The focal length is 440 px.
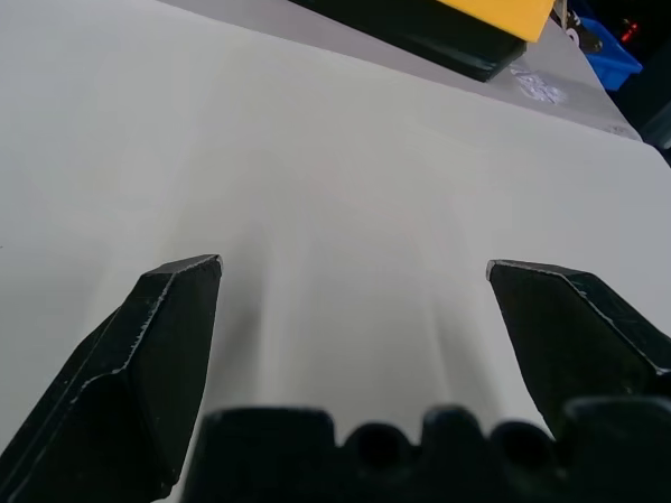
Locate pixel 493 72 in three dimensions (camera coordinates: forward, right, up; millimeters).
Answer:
(294, 105, 119)

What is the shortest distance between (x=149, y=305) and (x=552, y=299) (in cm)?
6.8

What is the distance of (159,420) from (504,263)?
7.6 centimetres

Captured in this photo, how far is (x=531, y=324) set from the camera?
0.086 m

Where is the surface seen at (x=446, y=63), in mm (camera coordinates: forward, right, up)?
(287, 72, 122)

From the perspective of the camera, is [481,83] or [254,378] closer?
[254,378]

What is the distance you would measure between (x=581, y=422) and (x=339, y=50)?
0.828ft

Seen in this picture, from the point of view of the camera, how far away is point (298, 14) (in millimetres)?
262

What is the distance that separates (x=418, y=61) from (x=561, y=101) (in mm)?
127

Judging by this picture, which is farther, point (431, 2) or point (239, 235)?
point (431, 2)

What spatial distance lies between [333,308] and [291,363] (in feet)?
0.081

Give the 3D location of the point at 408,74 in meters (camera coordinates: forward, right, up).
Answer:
(0.273, 0.045, 0.109)

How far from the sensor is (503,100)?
302 millimetres

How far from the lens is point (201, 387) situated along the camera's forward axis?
86 mm

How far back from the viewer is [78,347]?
0.062 metres

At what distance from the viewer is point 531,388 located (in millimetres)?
86

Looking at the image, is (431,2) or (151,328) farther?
(431,2)

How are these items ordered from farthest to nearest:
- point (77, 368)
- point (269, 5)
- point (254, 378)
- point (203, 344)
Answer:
point (269, 5) → point (254, 378) → point (203, 344) → point (77, 368)

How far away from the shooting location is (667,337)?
0.208 ft

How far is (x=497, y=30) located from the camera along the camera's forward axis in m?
0.270

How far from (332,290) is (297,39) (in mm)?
170

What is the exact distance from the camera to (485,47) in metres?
0.278

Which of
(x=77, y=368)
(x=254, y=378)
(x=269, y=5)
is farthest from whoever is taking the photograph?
(x=269, y=5)
